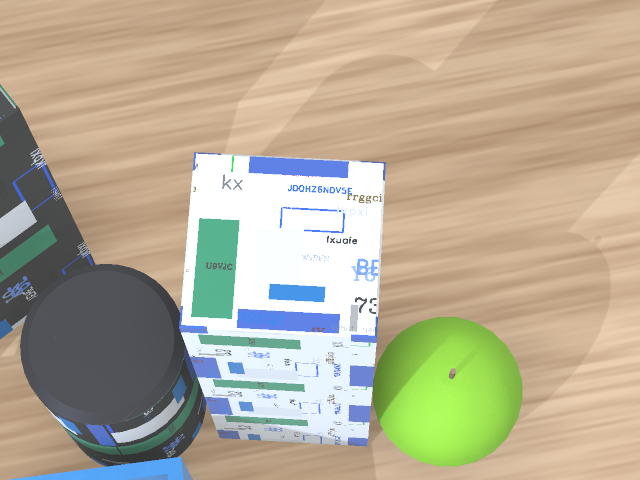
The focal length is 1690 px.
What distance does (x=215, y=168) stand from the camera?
0.599 meters

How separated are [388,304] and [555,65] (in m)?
0.148

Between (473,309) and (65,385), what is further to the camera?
(473,309)

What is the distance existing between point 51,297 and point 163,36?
210 mm

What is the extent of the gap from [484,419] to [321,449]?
90 mm

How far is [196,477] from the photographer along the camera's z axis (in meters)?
0.776

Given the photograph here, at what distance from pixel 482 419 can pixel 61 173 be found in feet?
0.798

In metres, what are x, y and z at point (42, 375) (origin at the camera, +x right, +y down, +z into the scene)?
(-0.109, 0.053, 0.666)

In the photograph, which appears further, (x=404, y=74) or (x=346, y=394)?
(x=404, y=74)

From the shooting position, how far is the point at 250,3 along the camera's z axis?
0.846m

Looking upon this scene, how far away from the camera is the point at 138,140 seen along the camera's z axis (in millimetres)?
825

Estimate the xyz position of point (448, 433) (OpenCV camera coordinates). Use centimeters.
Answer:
(5.5, 8.3, 72.6)

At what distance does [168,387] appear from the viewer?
0.668 meters

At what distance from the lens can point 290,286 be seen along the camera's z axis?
585 mm

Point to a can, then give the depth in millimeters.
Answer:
(113, 365), 667 millimeters

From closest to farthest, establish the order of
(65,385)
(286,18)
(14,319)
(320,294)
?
(320,294)
(65,385)
(14,319)
(286,18)

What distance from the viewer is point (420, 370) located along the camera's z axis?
72.8cm

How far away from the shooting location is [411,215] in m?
0.812
